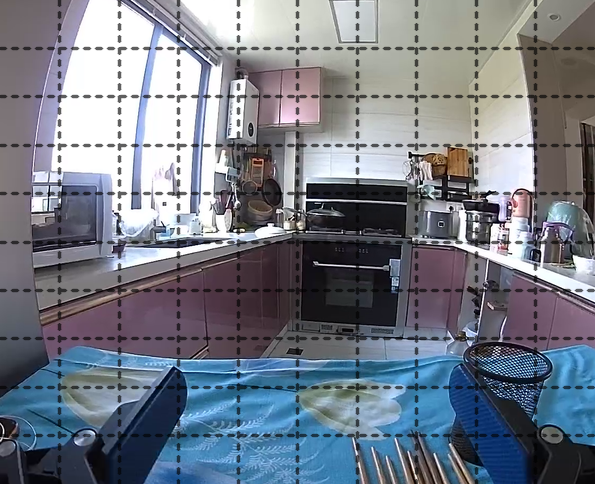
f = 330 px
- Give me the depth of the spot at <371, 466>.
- ~0.233 meters.
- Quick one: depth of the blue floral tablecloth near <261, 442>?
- ~0.269 meters.
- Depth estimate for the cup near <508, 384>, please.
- ~0.204 meters.
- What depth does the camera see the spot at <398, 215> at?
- ~2.732 meters.
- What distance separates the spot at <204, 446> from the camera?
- ~0.257 meters.
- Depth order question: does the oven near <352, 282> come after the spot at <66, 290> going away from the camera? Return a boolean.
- True
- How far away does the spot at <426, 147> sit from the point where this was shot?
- ~2.778 meters.
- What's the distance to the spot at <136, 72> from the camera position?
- ~1.560 meters.
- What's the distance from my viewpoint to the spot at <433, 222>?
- ~2.455 meters.
